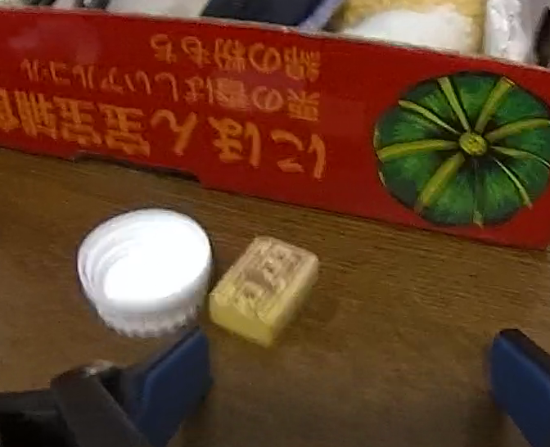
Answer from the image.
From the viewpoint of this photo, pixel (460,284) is 19.3 cm away.
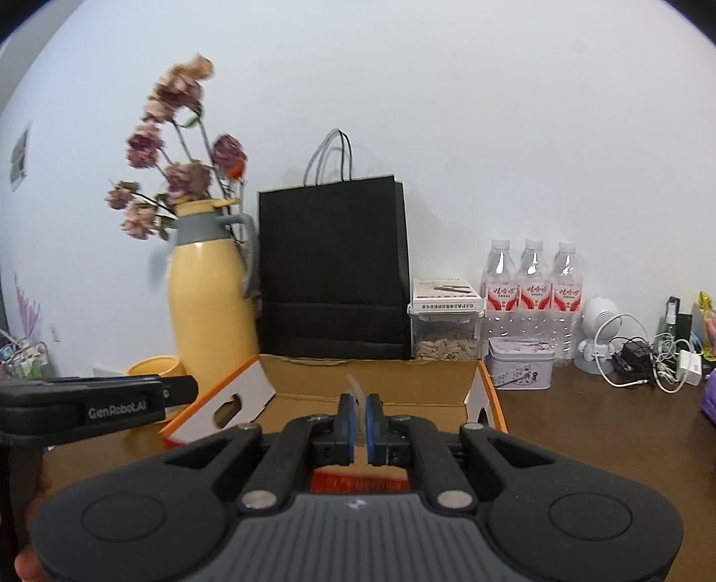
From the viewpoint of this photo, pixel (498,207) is 53.7 cm away.
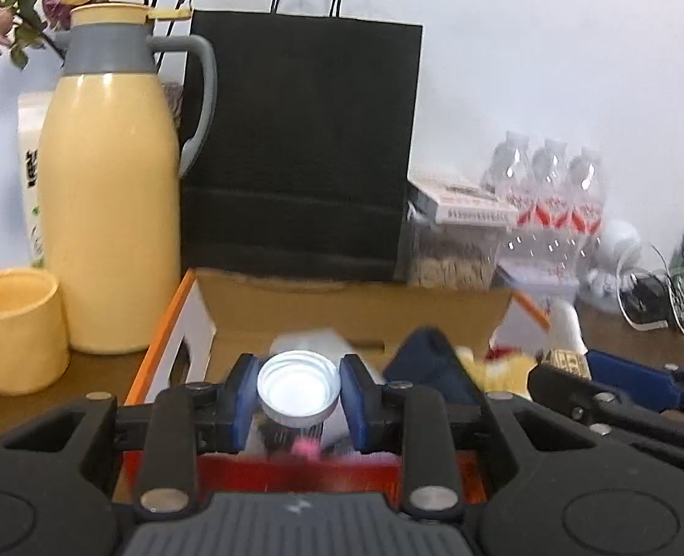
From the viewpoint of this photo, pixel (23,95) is 38.8 cm away.
